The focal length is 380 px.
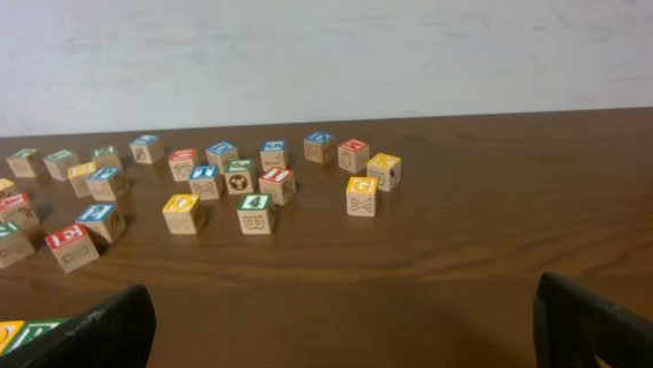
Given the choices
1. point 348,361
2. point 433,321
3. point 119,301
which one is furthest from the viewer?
point 433,321

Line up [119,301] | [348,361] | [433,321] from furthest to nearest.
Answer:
[433,321] > [348,361] > [119,301]

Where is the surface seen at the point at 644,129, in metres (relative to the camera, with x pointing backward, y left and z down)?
(-0.520, -0.456, -0.079)

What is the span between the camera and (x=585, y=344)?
3.00 inches

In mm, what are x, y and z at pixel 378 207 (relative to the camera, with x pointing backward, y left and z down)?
(-407, -57, 26)

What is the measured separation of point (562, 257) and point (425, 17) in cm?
37.5

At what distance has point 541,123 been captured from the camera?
55.9 cm

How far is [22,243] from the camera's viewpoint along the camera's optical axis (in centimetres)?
37.4

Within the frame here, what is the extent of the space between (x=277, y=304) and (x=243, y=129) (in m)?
0.376

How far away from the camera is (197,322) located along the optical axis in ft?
0.978

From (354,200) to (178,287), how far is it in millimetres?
184

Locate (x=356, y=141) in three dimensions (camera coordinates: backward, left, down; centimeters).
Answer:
(-48.0, -3.9, -5.4)

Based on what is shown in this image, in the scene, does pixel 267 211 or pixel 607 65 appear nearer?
pixel 267 211

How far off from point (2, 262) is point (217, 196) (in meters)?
0.208

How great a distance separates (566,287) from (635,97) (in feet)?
2.247

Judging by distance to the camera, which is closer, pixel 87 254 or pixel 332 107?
pixel 87 254

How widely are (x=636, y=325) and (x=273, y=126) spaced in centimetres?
57.9

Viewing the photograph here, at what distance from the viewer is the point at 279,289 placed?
0.320 meters

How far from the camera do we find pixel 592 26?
1.734 feet

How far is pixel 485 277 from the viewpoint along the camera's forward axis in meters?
0.313

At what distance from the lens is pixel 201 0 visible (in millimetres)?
534

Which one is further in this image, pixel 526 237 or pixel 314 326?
pixel 526 237

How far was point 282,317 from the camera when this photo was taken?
0.969ft
